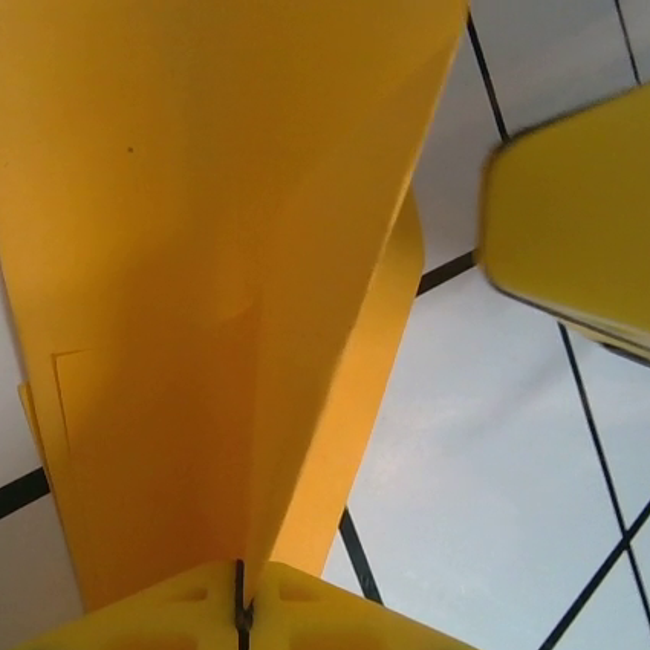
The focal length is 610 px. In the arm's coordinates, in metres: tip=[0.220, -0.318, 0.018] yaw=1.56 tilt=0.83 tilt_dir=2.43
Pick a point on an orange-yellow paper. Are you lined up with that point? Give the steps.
Orange-yellow paper: at (196, 161)
Going straight down, the gripper lands at: (208, 579)
Gap right in the image ≈ -0.006 m
Gap up in the image ≈ 0.072 m
Image right, in the arm's axes = (cos(yaw), sin(yaw)) = (cos(1.56), sin(1.56)) = (0.011, 1.000)
Image up, in the arm's axes = (-sin(yaw), cos(yaw)) = (-1.000, 0.011)
Move = gap right * image right + gap up * image up = -0.006 * (0.011, 1.000) + 0.072 * (-1.000, 0.011) = (-0.072, -0.005) m
New position = tip + move = (0.220, -0.318) + (-0.072, -0.005) = (0.148, -0.323) m
Length of the move = sqrt((-0.072)^2 + (-0.005)^2) = 0.072 m
Lined up (within 0.02 m)? 0.072 >= 0.02, so no
